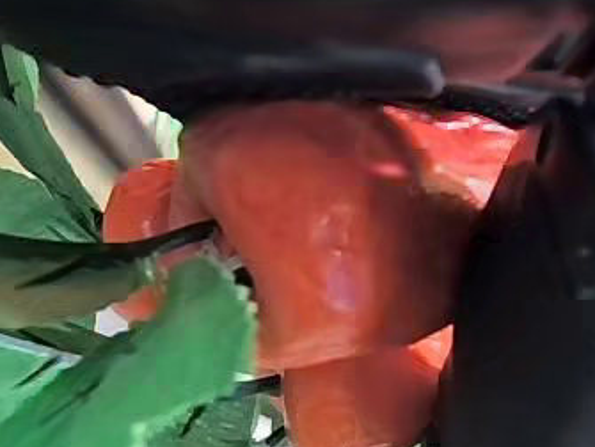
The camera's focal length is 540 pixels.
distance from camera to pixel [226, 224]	6.9 cm
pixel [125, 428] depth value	6.6 cm
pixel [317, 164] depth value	6.7 cm
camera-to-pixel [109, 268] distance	8.3 cm
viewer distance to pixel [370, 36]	5.6 cm
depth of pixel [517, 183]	6.1 cm
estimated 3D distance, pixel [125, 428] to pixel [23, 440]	1.2 cm
